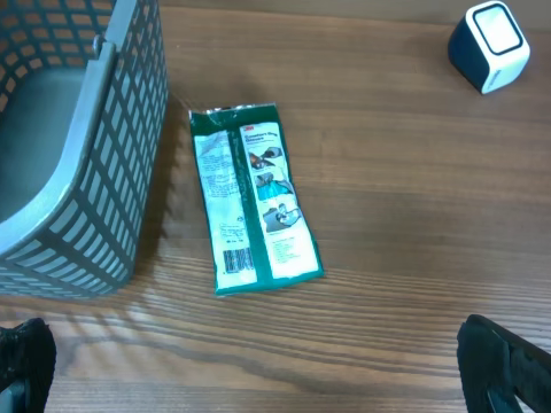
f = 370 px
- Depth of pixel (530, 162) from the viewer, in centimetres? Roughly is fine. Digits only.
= 58
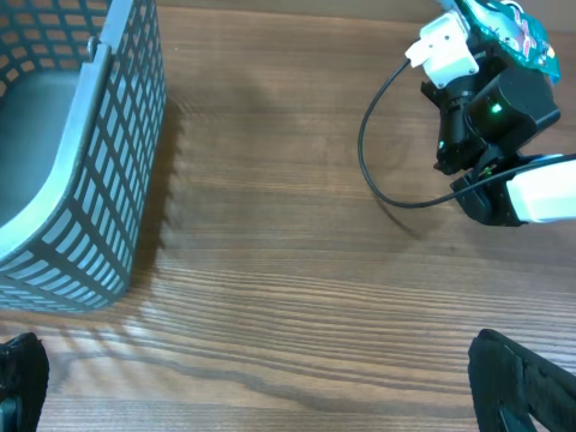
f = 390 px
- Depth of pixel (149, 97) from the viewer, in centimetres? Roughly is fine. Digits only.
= 43
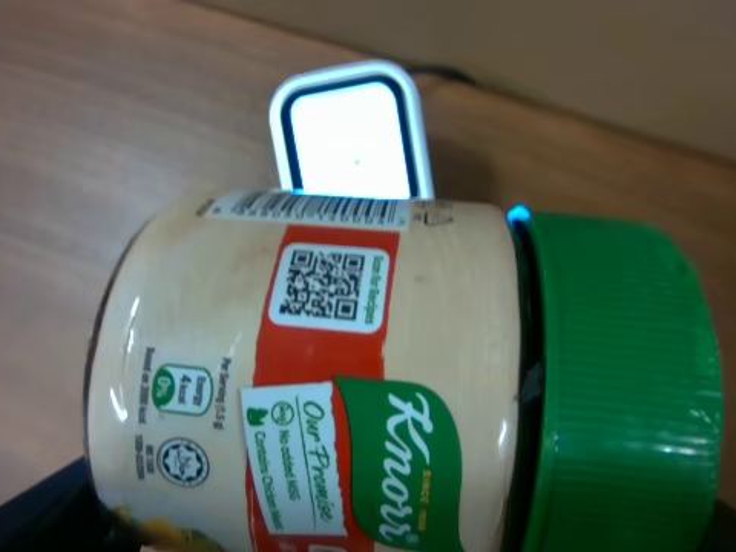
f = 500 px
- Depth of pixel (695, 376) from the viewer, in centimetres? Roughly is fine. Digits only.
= 6
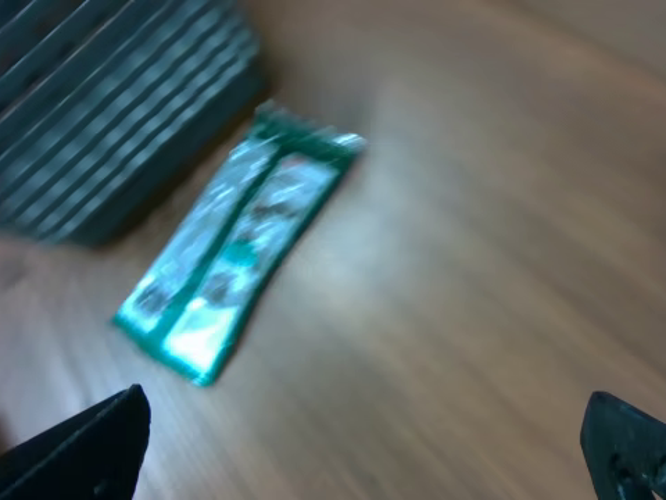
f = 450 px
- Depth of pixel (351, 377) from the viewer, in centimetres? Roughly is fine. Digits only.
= 40
